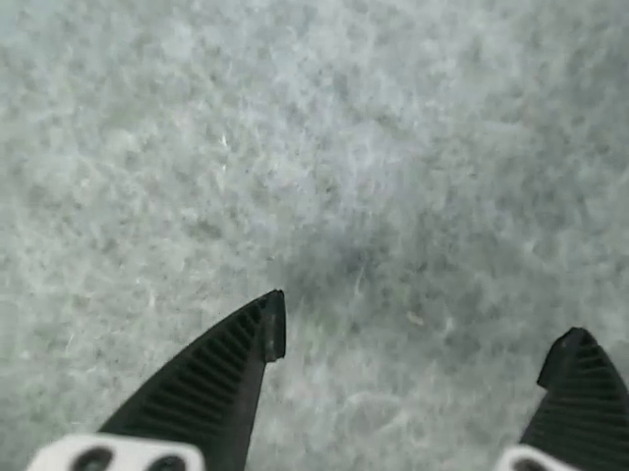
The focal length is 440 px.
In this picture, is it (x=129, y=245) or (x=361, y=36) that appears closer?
(x=361, y=36)

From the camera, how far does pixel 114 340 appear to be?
0.133m

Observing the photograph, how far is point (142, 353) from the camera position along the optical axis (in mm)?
135

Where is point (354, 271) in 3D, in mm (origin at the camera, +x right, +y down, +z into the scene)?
(9, 10, 123)

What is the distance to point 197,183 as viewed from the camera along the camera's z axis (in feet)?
0.375

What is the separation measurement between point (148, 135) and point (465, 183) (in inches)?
3.16

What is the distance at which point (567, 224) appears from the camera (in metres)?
0.117

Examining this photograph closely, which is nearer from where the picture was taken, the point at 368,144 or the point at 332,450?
the point at 368,144

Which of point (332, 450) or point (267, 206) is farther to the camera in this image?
point (332, 450)

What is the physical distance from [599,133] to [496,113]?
1.02 inches

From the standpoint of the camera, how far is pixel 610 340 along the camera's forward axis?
0.430 feet

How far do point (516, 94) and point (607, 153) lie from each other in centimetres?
2.8

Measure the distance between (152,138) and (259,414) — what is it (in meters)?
0.091

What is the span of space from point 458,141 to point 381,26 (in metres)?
0.033

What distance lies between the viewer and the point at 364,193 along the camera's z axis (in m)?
0.115

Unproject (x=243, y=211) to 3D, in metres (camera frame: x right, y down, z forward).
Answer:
(-0.021, -0.006, 0.117)

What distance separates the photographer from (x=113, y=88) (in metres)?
0.106

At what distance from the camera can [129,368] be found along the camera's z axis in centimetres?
13.7

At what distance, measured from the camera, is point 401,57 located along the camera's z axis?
10.2 centimetres

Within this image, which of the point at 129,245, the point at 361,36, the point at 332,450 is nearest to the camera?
the point at 361,36

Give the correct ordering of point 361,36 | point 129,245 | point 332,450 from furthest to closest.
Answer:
point 332,450, point 129,245, point 361,36

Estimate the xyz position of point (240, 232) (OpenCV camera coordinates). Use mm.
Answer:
(-22, -1, 119)
